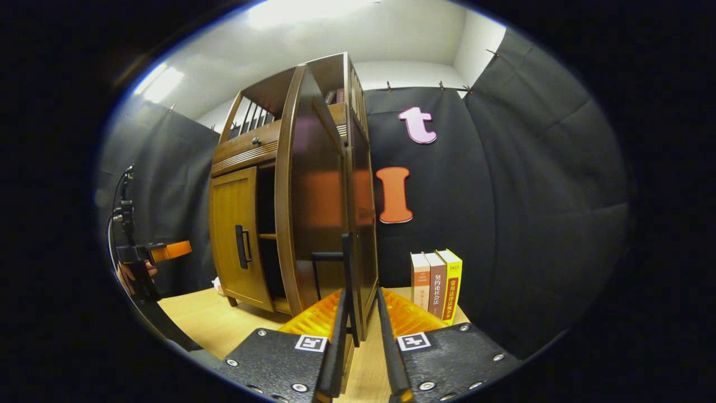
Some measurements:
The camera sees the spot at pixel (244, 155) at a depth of 0.45 m.
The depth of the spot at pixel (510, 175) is 0.61 m.
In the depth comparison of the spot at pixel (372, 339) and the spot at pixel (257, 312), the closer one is the spot at pixel (372, 339).
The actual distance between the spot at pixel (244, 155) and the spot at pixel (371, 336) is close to 0.72 m.
